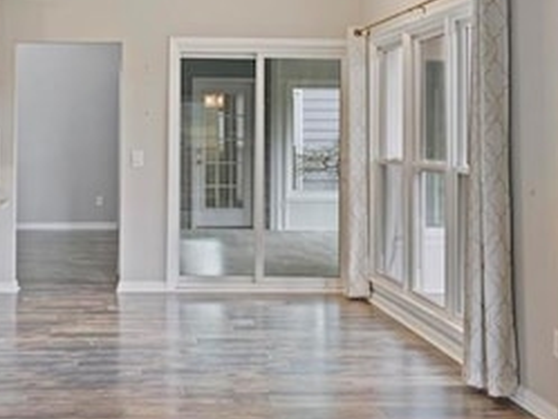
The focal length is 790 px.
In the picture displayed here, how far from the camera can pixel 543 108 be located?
3.83m

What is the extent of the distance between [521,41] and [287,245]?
3.23 metres

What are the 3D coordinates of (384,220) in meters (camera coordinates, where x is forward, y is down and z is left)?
(6.36, 0.07, -0.78)

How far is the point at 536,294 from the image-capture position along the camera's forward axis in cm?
399

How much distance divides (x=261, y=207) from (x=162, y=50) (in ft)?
5.02

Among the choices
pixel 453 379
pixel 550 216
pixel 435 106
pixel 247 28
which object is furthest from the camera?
pixel 247 28

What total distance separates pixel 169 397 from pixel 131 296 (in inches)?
92.4

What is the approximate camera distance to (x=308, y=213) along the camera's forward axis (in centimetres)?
680

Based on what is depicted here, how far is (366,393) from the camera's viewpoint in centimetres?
421

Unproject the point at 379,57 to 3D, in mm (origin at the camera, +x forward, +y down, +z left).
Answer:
(6247, -1196, -764)

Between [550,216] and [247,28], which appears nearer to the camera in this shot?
[550,216]

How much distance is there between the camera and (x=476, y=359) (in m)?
4.23

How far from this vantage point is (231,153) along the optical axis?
21.7 feet

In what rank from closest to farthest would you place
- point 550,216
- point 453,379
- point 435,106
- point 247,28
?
point 550,216 < point 453,379 < point 435,106 < point 247,28

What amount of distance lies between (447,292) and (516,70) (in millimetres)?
1664

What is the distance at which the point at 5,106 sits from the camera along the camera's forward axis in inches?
237

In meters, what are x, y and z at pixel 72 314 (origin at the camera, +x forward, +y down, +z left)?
(5.55, 0.75, 1.47)

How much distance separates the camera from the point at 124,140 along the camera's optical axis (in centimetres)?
634

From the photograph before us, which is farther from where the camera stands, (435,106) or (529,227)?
(435,106)

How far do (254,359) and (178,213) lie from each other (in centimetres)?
209

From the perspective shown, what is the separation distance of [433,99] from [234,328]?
79.4 inches

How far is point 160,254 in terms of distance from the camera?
6.47m

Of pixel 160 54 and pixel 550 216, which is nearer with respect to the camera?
pixel 550 216
